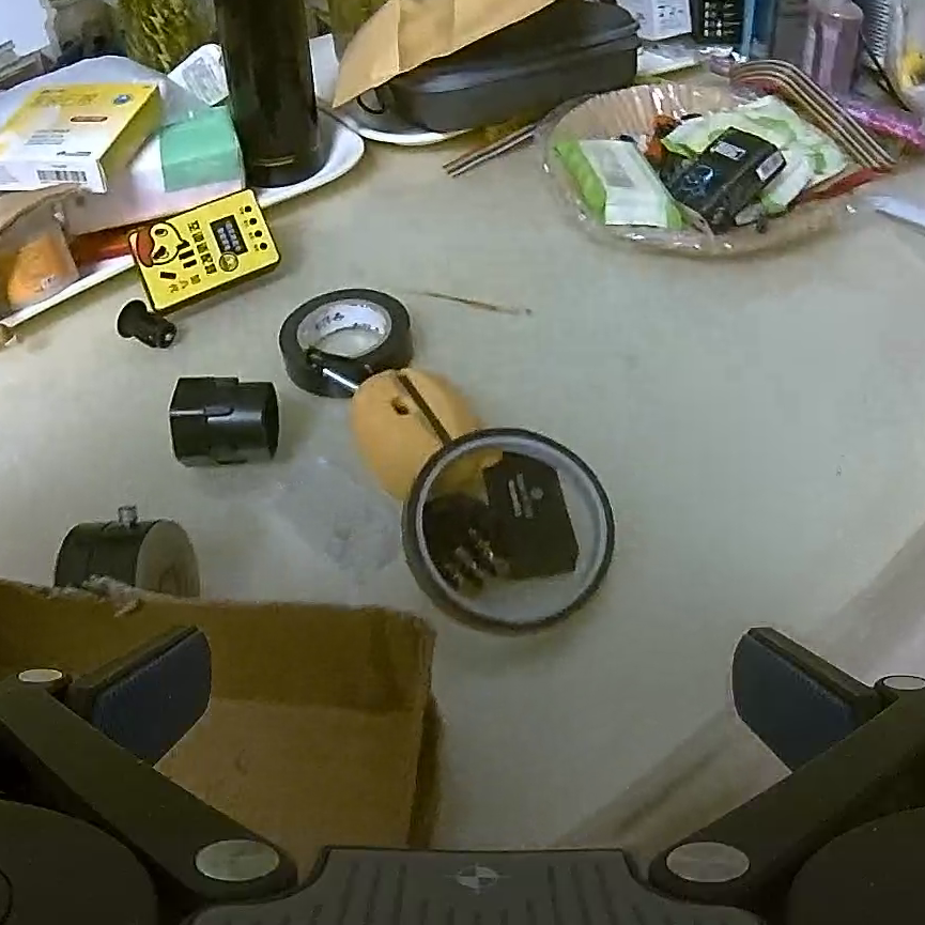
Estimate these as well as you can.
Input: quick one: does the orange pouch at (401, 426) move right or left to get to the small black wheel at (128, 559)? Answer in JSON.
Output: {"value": "left"}
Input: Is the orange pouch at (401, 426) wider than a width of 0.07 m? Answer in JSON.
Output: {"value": false}
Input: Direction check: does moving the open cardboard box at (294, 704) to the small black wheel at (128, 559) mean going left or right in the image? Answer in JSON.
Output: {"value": "left"}
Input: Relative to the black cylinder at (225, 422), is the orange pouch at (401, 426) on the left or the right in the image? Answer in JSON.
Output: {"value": "right"}
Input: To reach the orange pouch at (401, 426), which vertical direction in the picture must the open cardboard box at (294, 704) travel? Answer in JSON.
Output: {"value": "up"}
